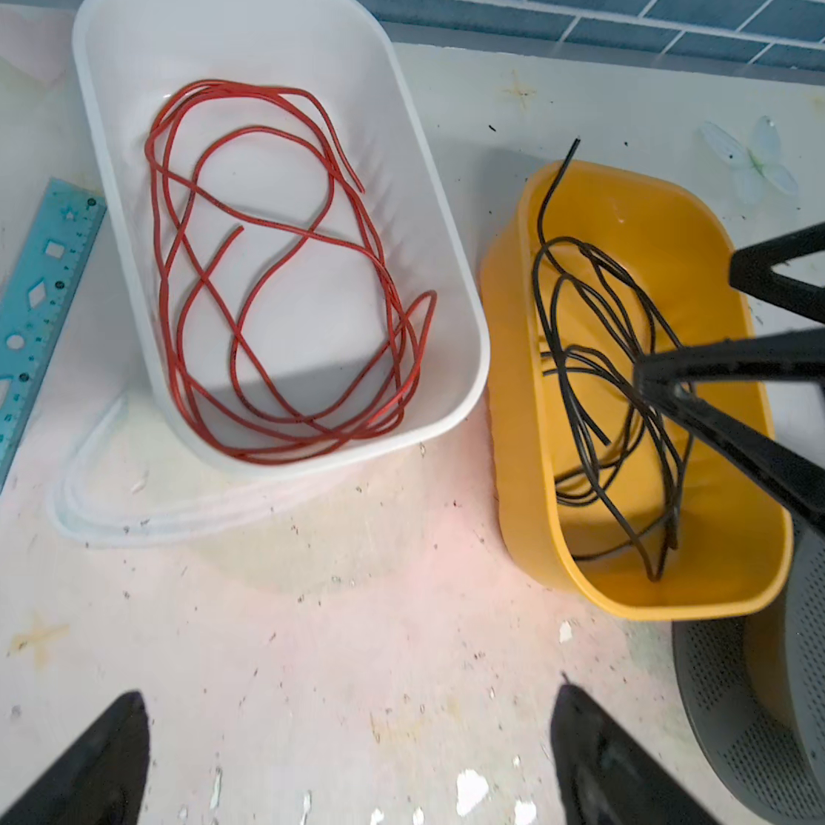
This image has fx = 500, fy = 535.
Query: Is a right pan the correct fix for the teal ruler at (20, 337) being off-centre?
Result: no
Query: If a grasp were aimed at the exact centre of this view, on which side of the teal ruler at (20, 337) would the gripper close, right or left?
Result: right
